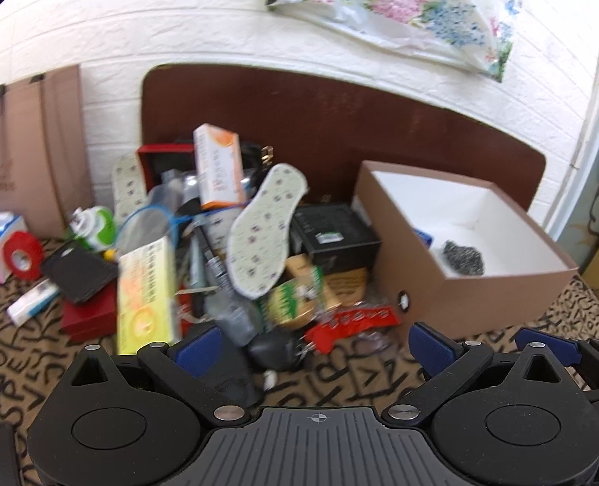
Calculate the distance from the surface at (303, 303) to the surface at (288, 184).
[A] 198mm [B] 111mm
A
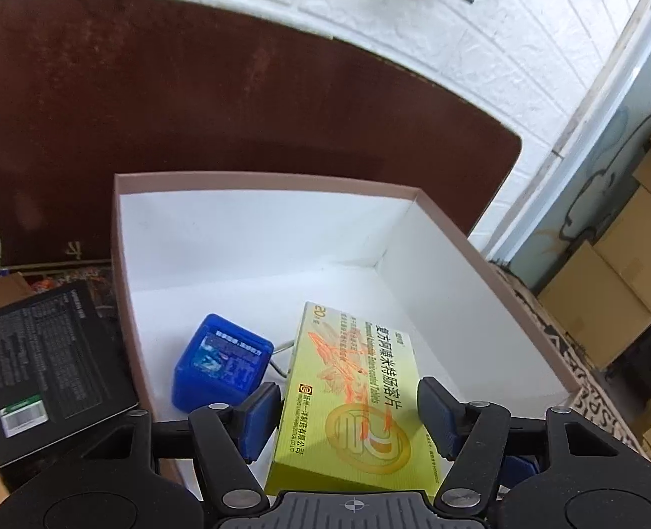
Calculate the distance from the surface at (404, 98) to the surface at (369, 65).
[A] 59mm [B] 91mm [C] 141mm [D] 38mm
A
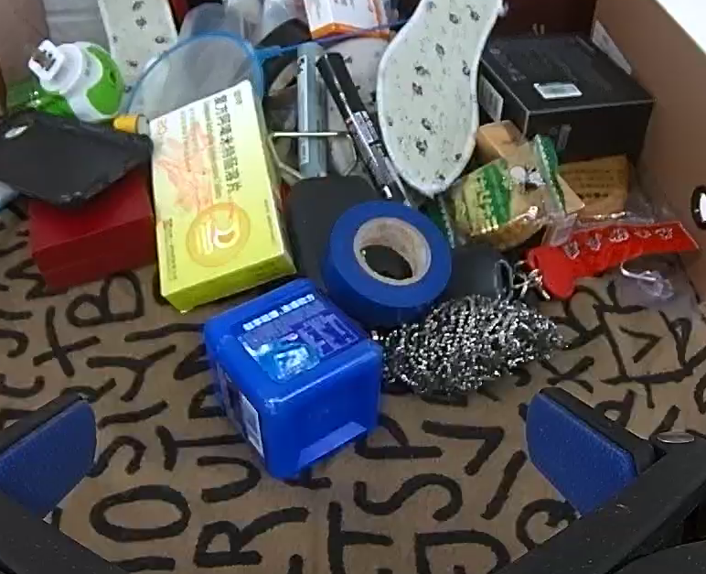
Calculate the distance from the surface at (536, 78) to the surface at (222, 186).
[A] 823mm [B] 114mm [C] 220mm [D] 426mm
C
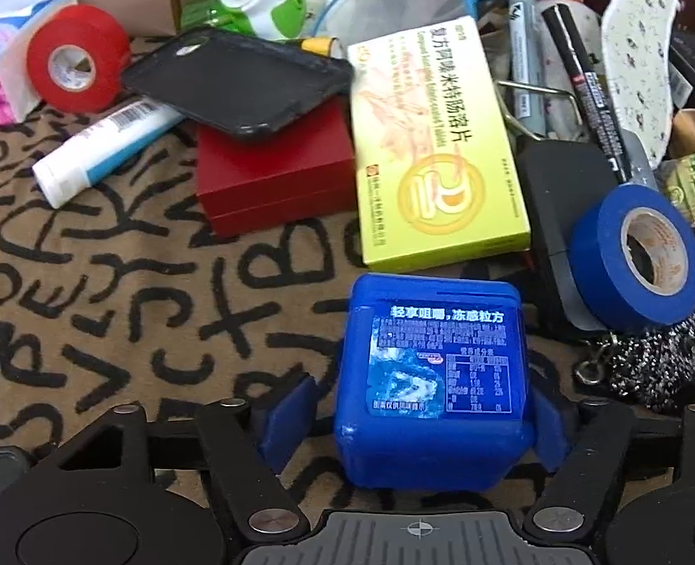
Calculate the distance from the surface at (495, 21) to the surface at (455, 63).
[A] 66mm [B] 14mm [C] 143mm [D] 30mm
A
